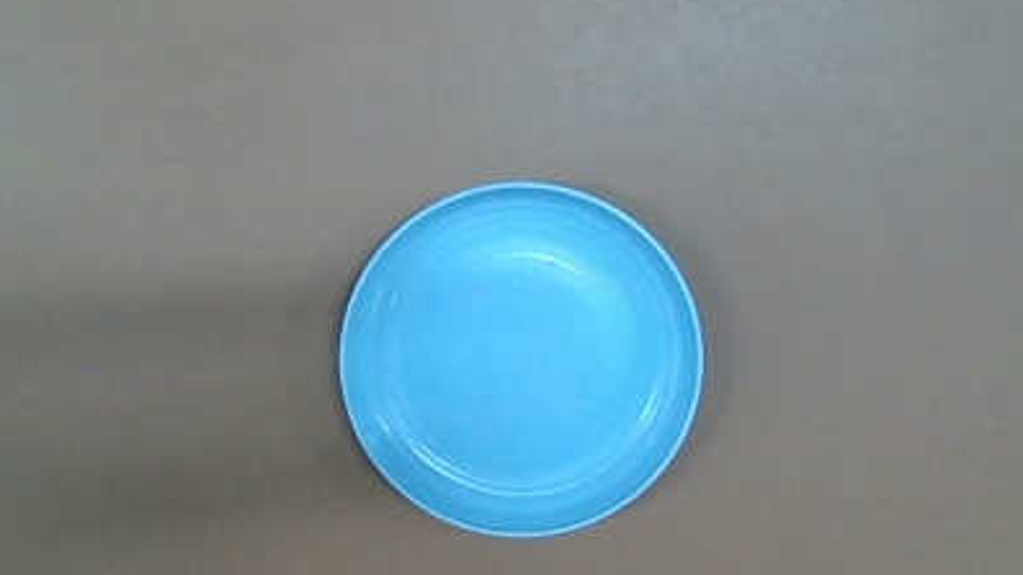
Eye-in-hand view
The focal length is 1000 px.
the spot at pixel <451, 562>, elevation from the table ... 0.0 cm
